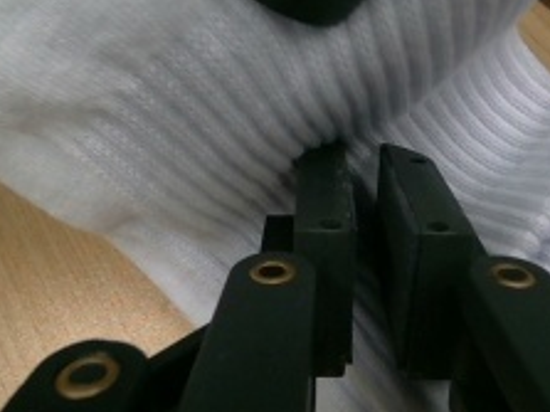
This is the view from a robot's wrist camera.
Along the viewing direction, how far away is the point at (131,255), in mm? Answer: 112
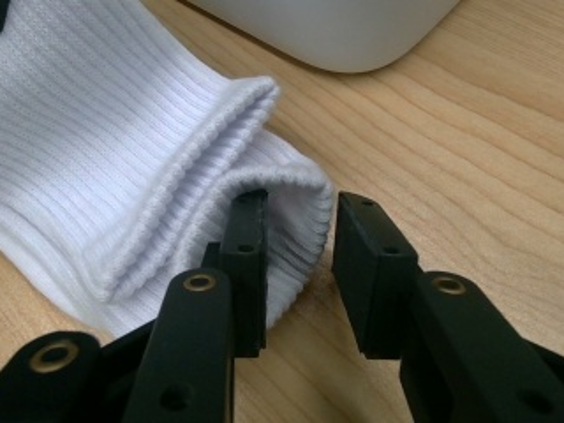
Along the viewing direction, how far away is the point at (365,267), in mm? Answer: 77
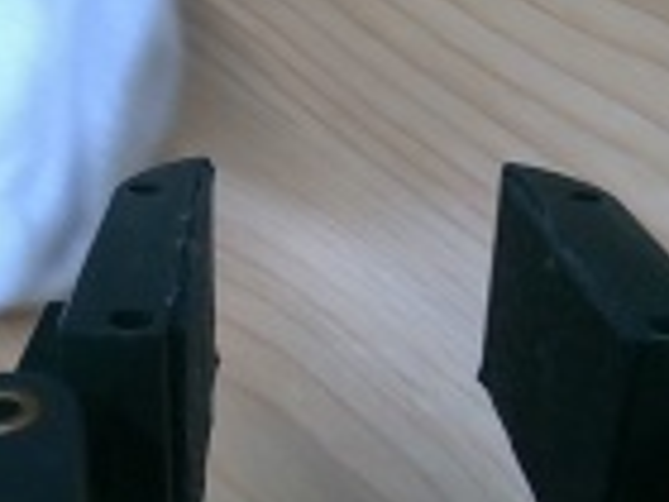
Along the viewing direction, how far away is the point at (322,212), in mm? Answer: 162
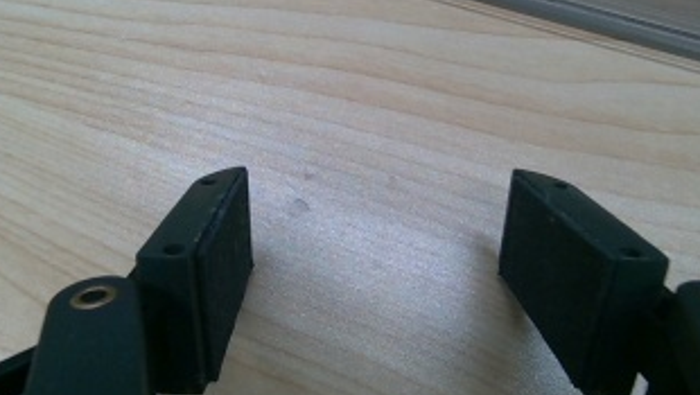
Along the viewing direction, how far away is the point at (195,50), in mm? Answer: 140
